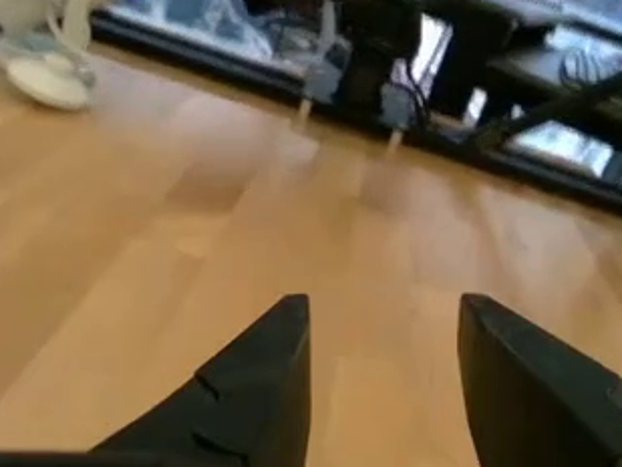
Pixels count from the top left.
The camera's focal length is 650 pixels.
d_depth(the spot at pixel 361,325, the spot at pixel 11,421) (mm)	155
depth at the spot at pixel 614,409 (mm)	67
the spot at pixel 232,357 distance from viewpoint (mm)	81
the spot at pixel 133,381 depth (mm)	347
